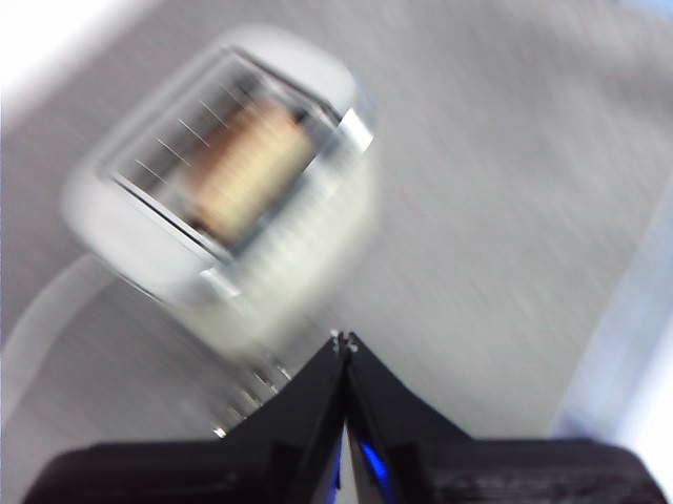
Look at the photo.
Give the pixel coordinates of a toaster.
x=226, y=201

is the slice closer than 100 cm to the camera
yes

